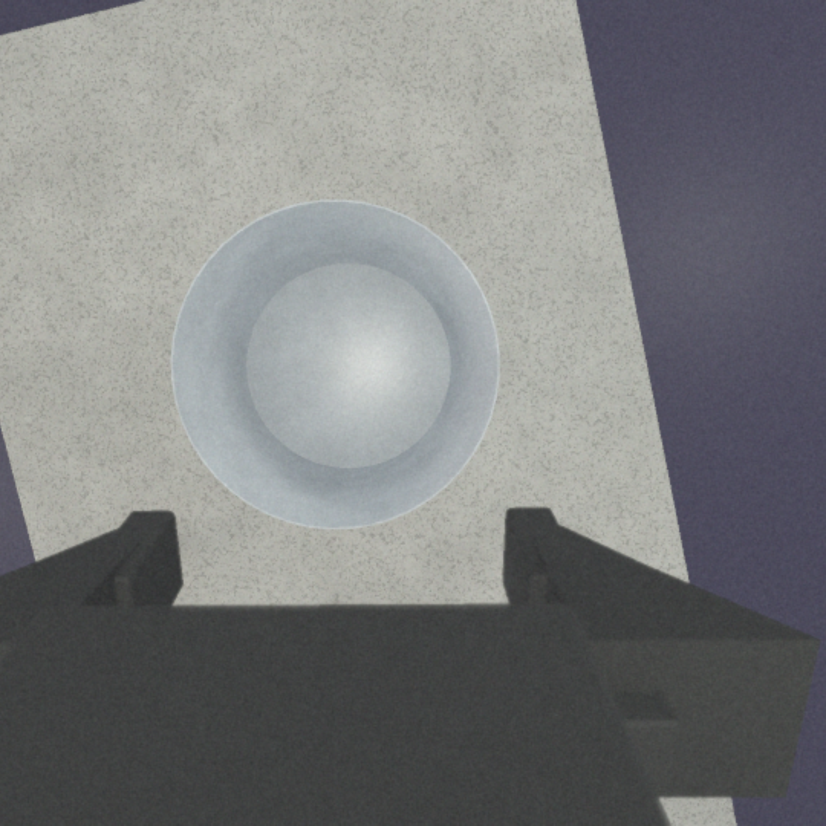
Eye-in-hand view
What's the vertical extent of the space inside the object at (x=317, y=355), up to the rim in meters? approximately 0.16 m
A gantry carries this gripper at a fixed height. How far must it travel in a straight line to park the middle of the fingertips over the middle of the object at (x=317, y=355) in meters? approximately 0.04 m
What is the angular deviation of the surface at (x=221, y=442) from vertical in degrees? approximately 5°
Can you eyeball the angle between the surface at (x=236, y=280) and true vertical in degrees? approximately 5°
